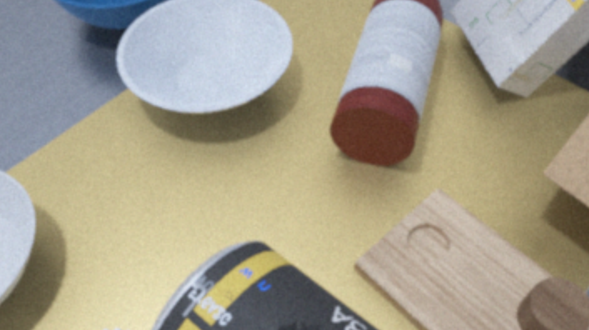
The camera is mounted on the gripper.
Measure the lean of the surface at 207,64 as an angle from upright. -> 89 deg
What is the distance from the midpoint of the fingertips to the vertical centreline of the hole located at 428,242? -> 95 millimetres
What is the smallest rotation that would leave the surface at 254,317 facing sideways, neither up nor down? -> 88 deg
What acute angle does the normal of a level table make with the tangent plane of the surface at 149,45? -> 46 deg
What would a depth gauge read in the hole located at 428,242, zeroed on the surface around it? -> 4 millimetres
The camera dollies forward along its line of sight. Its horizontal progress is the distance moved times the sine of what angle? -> 37 deg
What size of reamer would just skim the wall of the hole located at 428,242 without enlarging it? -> 21 millimetres
